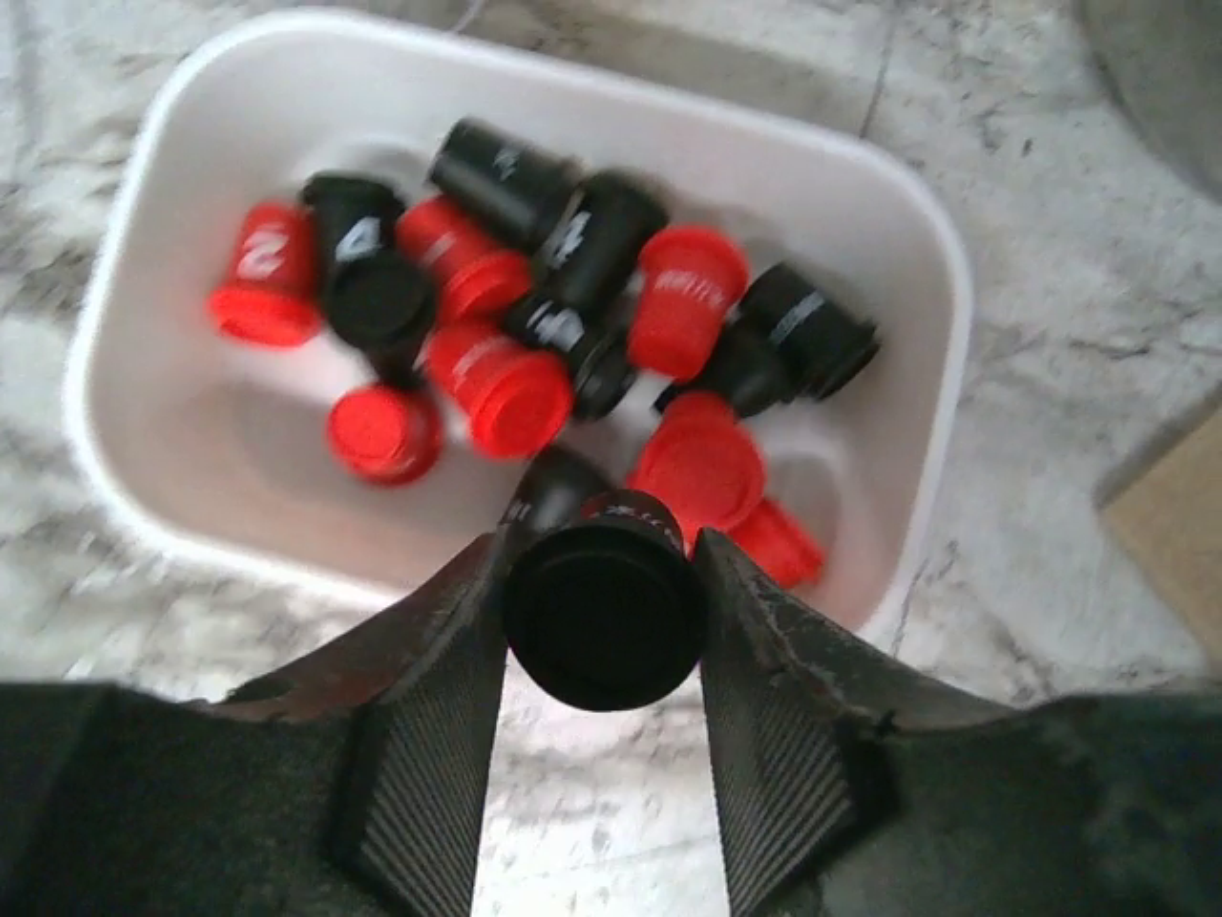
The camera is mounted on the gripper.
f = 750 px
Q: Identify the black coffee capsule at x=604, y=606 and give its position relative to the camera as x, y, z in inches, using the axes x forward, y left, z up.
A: [5.0, 0.1, -0.9]
